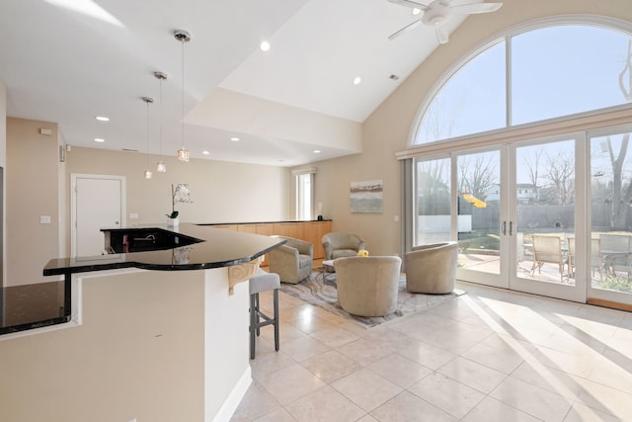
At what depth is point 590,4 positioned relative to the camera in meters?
3.85

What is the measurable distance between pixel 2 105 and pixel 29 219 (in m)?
1.94

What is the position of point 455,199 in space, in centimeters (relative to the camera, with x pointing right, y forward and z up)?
(252, 520, 21)

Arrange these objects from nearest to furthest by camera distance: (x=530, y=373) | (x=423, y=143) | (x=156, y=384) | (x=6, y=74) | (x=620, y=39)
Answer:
(x=156, y=384) → (x=530, y=373) → (x=6, y=74) → (x=620, y=39) → (x=423, y=143)

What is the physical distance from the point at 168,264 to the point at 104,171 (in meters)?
6.46

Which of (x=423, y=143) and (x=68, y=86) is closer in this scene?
(x=68, y=86)

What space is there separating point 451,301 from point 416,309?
706 mm

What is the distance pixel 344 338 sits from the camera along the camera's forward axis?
299cm

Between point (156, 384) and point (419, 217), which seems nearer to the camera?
point (156, 384)

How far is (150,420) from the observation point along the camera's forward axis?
4.80ft

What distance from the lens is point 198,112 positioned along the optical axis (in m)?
4.42

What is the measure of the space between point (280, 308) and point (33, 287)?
2769mm

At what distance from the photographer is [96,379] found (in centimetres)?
133

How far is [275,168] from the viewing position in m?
8.71

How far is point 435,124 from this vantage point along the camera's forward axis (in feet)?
18.0

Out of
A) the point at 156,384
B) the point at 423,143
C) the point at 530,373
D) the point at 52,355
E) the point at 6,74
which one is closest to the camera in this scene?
the point at 52,355

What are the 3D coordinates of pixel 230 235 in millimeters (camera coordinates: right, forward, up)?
(-768, 2596, -222)

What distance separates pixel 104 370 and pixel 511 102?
5.77 m

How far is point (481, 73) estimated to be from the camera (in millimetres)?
4992

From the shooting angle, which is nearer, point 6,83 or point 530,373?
point 530,373

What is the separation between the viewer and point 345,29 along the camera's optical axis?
4.46 meters

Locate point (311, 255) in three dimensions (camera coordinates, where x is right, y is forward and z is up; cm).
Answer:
(-9, 557, -86)

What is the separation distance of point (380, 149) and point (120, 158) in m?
5.77
